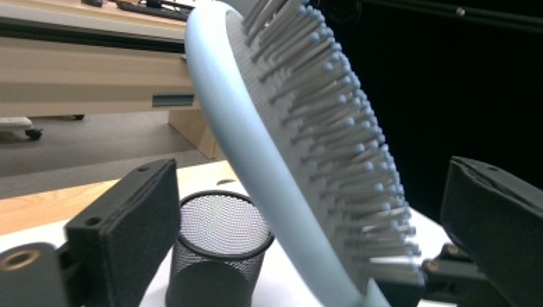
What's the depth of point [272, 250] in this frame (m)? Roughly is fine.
~0.38m
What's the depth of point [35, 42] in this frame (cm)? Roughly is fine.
~106cm
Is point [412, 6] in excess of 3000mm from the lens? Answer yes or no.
no
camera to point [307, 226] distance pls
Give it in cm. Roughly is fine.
~7cm
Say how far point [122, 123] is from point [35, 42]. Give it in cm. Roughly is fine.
~96cm
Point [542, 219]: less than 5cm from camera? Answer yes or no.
no
